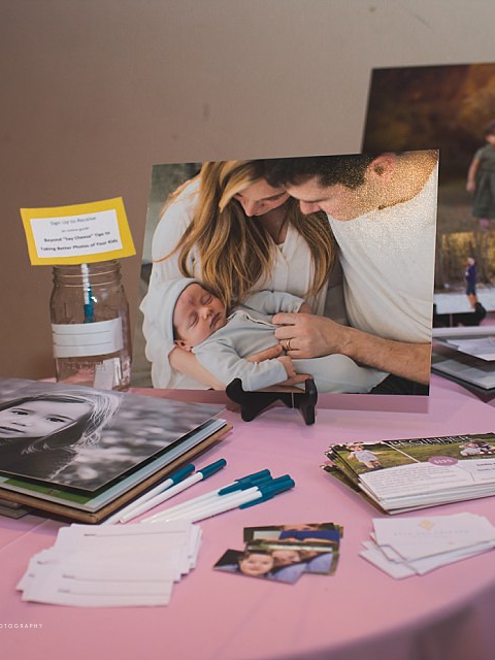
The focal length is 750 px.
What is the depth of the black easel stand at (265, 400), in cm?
103.6
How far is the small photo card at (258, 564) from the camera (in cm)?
66.1
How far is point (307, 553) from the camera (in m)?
0.677
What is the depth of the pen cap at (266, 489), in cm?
80.3
